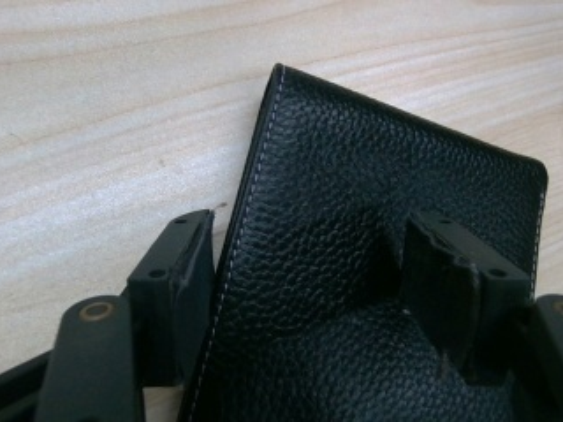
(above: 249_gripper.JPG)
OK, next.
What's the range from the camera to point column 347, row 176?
0.113 metres
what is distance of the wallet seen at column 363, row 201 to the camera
0.103 metres
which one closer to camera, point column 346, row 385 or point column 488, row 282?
point column 488, row 282
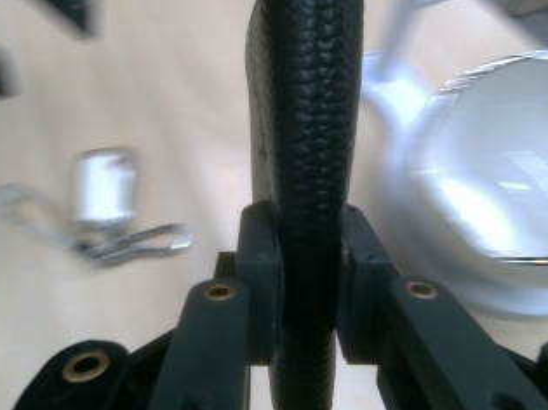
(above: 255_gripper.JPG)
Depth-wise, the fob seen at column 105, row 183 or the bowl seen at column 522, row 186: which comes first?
the bowl
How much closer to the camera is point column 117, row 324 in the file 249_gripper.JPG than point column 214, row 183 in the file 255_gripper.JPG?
0.223 metres
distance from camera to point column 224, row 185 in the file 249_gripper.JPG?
0.121 metres
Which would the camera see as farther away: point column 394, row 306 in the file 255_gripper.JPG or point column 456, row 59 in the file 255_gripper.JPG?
point column 456, row 59 in the file 255_gripper.JPG
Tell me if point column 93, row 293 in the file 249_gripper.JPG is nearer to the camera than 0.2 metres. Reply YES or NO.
YES
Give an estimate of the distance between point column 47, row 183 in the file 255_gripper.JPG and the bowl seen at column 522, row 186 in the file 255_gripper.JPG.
0.315 metres
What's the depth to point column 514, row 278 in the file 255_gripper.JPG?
0.212 metres
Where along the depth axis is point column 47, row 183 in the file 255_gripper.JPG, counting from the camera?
0.274 metres
